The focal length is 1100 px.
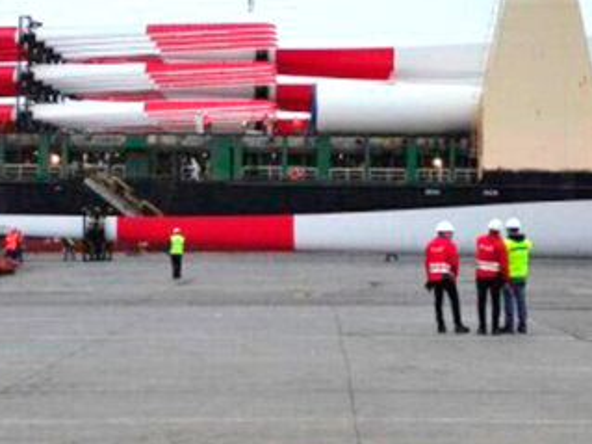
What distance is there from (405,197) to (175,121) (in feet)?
36.7

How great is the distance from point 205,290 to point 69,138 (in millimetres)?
25532

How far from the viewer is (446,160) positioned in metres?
49.0

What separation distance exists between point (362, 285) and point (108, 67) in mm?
28336

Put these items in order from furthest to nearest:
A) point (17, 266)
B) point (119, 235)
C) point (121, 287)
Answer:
point (119, 235) > point (17, 266) > point (121, 287)

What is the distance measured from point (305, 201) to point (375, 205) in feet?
9.34

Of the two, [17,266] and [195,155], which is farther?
[195,155]

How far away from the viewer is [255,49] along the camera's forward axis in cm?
5055

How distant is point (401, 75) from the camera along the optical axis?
5347 cm

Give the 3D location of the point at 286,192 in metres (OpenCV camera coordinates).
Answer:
(-0.38, -1.20, 44.03)

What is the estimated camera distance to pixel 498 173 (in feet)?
145

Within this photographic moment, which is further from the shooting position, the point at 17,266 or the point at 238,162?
the point at 238,162

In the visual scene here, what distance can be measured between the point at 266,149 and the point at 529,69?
37.8ft

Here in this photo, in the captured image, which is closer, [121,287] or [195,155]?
[121,287]

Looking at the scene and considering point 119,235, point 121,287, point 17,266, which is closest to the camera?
point 121,287

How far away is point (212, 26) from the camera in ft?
167

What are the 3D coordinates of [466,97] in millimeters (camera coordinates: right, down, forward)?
(7457, -5442, 47924)

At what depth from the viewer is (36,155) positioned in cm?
4834

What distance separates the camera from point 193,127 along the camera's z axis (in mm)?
48641

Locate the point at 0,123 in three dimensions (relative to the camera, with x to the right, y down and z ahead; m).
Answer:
(-13.61, -4.52, 49.95)

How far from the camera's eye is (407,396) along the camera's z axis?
10.2 m

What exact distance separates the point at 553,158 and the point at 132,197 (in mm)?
16925

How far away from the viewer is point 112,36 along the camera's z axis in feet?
171
